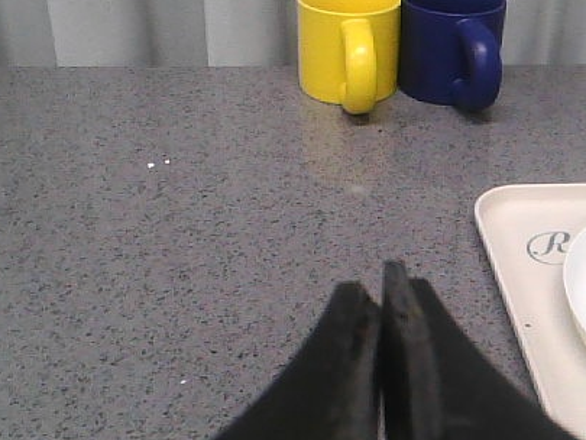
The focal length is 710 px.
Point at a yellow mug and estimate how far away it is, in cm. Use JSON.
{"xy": [346, 18], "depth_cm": 55.8}
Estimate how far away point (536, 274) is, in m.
0.410
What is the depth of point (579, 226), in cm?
45.2
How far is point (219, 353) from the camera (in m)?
0.350
